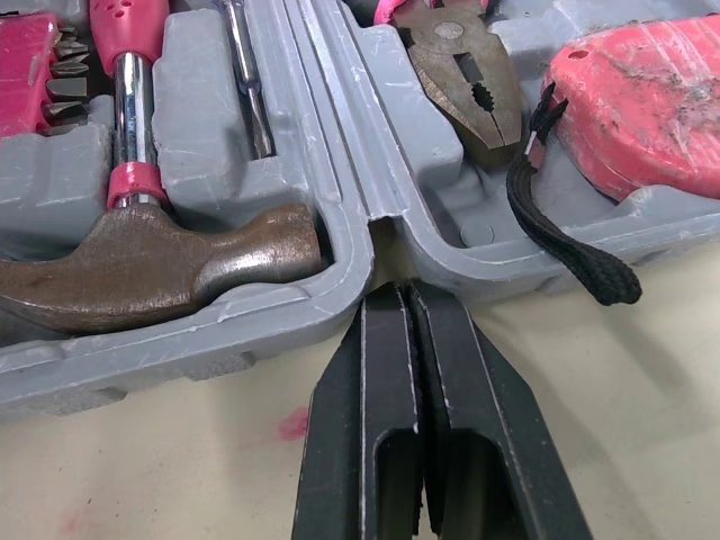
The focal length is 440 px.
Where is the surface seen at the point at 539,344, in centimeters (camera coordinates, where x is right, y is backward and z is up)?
(4.0, -9.9, -1.7)

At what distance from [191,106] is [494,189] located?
0.08 metres

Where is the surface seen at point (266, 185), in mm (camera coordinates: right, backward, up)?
(-22, -101, 19)

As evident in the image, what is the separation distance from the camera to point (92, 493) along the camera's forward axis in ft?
0.28

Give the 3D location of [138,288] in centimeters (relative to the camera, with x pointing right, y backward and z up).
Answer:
(-4.0, -8.0, -0.3)

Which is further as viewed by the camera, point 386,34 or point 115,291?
point 386,34

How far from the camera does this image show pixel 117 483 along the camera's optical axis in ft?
0.29

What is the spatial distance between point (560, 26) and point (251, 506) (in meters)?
0.15

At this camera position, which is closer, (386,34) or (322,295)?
(322,295)

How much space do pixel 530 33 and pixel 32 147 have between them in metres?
0.13

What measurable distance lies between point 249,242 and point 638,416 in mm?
90

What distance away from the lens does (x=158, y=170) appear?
0.10 m

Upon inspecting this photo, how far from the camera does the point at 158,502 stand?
0.282 feet

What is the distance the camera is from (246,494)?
87 millimetres

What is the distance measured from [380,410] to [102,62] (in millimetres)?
119

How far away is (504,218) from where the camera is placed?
4.19 inches

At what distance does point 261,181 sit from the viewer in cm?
10.2

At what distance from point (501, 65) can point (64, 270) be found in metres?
0.11

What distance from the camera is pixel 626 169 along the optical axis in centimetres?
10.2

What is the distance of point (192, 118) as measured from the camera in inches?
4.13
